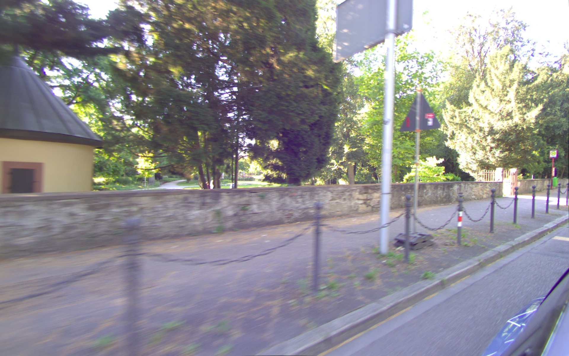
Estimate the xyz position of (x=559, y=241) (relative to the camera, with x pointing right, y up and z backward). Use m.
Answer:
(6.25, -1.44, -6.60)

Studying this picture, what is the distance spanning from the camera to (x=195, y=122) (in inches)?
283

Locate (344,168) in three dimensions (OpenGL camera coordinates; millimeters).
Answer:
(7133, 603, -32889)

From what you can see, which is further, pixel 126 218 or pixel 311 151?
pixel 311 151

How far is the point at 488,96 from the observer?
21.7 m

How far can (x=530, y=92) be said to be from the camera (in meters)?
18.4

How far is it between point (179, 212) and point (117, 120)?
1267 cm

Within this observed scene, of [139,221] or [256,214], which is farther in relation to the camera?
[256,214]

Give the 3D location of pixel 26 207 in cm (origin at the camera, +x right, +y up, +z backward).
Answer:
(-374, -47, -433)

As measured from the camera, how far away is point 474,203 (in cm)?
1235

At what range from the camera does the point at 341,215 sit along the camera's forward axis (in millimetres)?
8467

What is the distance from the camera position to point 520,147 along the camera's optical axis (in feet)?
63.1

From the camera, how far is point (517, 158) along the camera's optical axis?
2031 cm

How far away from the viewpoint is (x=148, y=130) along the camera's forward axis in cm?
1002

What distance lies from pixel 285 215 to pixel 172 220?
2760 millimetres

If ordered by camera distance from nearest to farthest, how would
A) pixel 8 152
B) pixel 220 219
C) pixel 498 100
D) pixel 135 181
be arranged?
pixel 220 219 < pixel 8 152 < pixel 498 100 < pixel 135 181

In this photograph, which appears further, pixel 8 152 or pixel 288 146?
pixel 288 146

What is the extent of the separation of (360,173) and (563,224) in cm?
4941

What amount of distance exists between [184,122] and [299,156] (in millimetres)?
4473

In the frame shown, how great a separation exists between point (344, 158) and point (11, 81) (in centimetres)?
3007

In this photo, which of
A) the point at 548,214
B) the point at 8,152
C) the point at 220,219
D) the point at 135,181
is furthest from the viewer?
the point at 135,181

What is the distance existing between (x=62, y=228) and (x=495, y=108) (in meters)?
25.4

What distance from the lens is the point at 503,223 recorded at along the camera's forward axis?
811 cm
